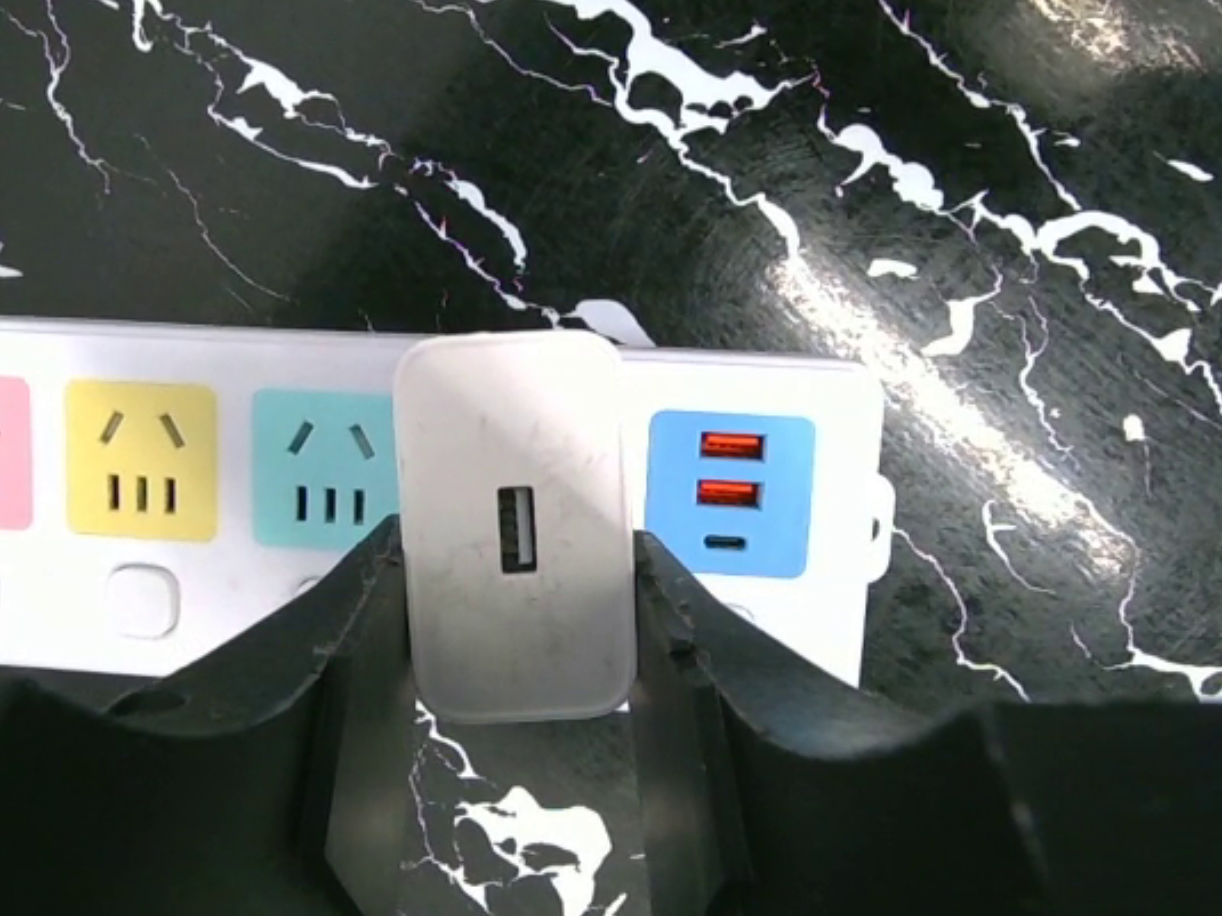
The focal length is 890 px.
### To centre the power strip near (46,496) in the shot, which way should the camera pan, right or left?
left

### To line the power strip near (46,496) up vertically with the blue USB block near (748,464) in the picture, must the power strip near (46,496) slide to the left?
no

